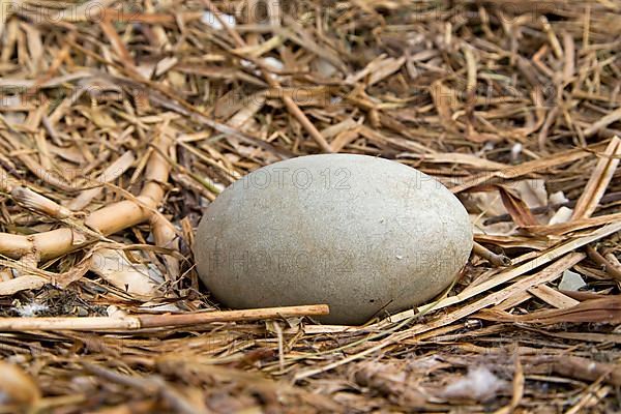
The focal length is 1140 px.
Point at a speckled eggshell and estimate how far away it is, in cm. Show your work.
Position in the image: (333, 237)
Edge pixels: (197, 241), (470, 233)
Span in the image = √((470 - 197)² + (241 - 233)²) = 273 px
Physical span ≈ 11.0 cm
Distance = focal length × physical span / span in the image = 1140 × 11.0 / 273 = 45.9 cm
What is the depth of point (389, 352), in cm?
43.2
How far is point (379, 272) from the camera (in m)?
0.450
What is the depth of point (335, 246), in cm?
44.9
